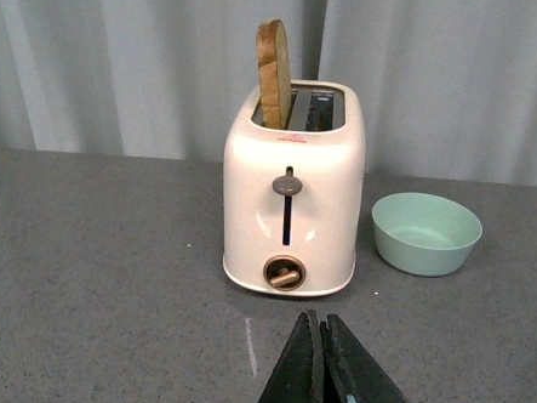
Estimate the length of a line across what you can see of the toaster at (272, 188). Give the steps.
True size: about 12.2 cm
Opposite edges: (223, 188), (361, 188)
Apparent size = 361 - 223 = 138 px
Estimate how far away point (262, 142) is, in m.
0.404
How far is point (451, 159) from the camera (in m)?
0.722
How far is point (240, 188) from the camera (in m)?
0.418
